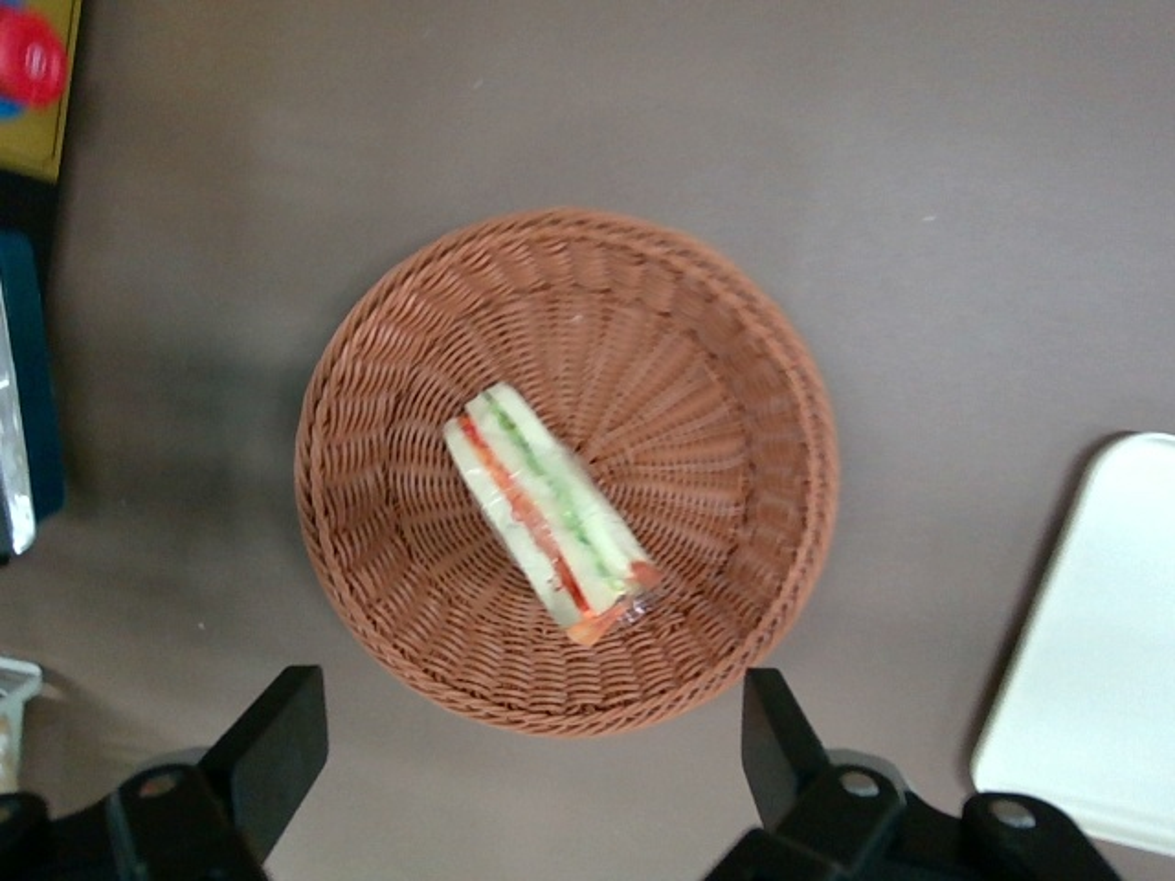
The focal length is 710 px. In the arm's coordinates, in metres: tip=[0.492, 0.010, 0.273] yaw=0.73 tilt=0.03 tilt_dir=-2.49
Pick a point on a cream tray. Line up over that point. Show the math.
Cream tray: pixel (1102, 643)
Where the gripper would land: (576, 494)
Offset right in the picture ≈ 0.329 m
Offset up in the picture ≈ -0.121 m
Picture right, in the arm's axes = (cos(yaw), sin(yaw)) = (cos(0.73), sin(0.73)) = (0.745, 0.667)
Picture up, in the arm's axes = (-sin(yaw), cos(yaw)) = (-0.667, 0.745)
Move = offset right × picture right + offset up × picture up = 0.329 × (0.745, 0.667) + (-0.121) × (-0.667, 0.745) = (0.326, 0.129) m
Goal = tip + move = (0.492, 0.010) + (0.326, 0.129) = (0.818, 0.139) m
Distance to move = √(0.326² + 0.129²) = 0.351 m
Lined up before the move (within 0.02 m)? 0.351 ≥ 0.02, so no
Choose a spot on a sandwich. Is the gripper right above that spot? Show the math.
Sandwich: pixel (548, 516)
Where the gripper would land: (576, 494)
Offset right in the picture ≈ -0.014 m
Offset up in the picture ≈ -0.009 m
Picture right, in the arm's axes = (cos(yaw), sin(yaw)) = (cos(0.73), sin(0.73)) = (0.745, 0.667)
Picture up, in the arm's axes = (-sin(yaw), cos(yaw)) = (-0.667, 0.745)
Move = offset right × picture right + offset up × picture up = -0.014 × (0.745, 0.667) + (-0.009) × (-0.667, 0.745) = (-0.004, -0.016) m
Goal = tip + move = (0.492, 0.010) + (-0.004, -0.016) = (0.488, -0.006) m
Distance to move = √((-0.004)² + (-0.016)²) = 0.016 m
Lined up (within 0.02 m)? 0.016 < 0.02, so yes
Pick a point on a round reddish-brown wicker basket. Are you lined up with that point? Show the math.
Round reddish-brown wicker basket: pixel (715, 369)
Where the gripper would land: (576, 494)
Offset right in the picture ≈ 0.078 m
Offset up in the picture ≈ 0.056 m
Picture right, in the arm's axes = (cos(yaw), sin(yaw)) = (cos(0.73), sin(0.73)) = (0.745, 0.667)
Picture up, in the arm's axes = (-sin(yaw), cos(yaw)) = (-0.667, 0.745)
Move = offset right × picture right + offset up × picture up = 0.078 × (0.745, 0.667) + 0.056 × (-0.667, 0.745) = (0.021, 0.094) m
Goal = tip + move = (0.492, 0.010) + (0.021, 0.094) = (0.513, 0.104) m
Distance to move = √(0.021² + 0.094²) = 0.096 m
Lined up (within 0.02 m)? 0.096 ≥ 0.02, so no
